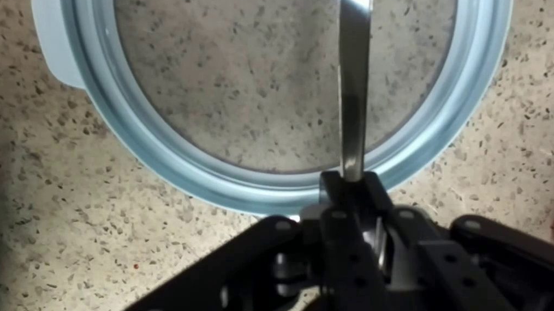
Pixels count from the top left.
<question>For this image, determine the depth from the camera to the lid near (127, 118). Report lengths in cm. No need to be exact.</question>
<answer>approx. 18 centimeters</answer>
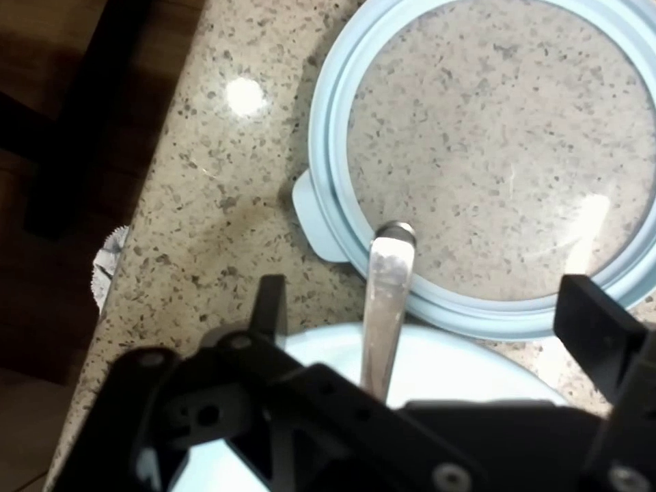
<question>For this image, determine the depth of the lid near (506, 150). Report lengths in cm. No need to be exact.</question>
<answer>approx. 25 centimeters</answer>
